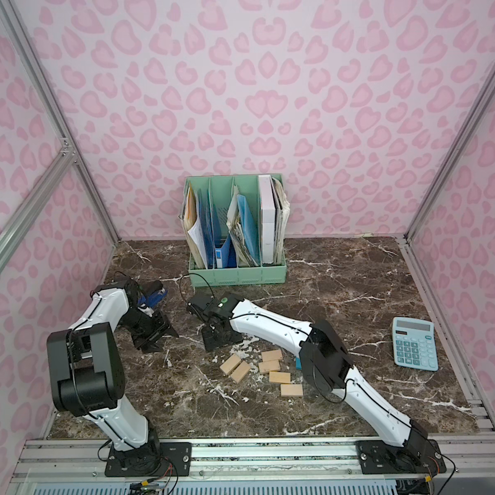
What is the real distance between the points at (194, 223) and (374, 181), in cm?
64.9
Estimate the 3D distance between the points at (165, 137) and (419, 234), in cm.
101.4
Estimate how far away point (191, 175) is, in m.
1.06
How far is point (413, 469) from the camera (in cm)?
65.4
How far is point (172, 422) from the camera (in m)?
0.81
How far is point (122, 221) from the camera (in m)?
1.21
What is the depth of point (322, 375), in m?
0.58
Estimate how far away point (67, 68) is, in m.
0.81
